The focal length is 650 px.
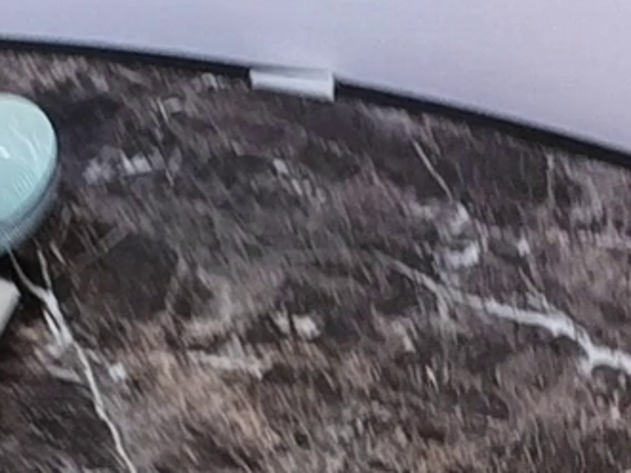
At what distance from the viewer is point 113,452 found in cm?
32.2

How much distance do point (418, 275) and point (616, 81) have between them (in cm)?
19.9

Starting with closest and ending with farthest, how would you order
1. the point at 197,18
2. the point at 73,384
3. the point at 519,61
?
the point at 73,384
the point at 519,61
the point at 197,18

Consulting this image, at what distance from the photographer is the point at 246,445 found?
1.076 ft

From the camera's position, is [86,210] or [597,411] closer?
[597,411]

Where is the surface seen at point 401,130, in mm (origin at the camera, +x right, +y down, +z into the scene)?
(58, -72, 437)

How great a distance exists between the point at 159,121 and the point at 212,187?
70mm

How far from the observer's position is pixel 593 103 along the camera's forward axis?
435mm

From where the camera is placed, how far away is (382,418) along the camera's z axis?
13.28 inches

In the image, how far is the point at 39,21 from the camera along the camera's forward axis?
48.8 centimetres

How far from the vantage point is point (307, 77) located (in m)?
0.476

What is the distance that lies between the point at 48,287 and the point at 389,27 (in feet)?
0.915

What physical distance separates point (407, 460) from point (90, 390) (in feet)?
0.581

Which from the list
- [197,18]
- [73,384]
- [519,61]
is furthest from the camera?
[197,18]

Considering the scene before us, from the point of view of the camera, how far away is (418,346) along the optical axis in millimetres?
360

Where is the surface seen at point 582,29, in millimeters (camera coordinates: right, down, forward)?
(172, -136, 386)

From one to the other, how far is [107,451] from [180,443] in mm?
40

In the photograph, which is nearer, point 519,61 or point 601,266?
point 601,266

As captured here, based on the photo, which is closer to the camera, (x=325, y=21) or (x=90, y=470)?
(x=90, y=470)

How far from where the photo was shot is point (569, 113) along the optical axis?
449 millimetres

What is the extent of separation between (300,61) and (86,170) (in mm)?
174

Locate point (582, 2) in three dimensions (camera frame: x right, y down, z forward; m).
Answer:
(0.166, -0.148, 0.369)

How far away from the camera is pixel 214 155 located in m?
0.423
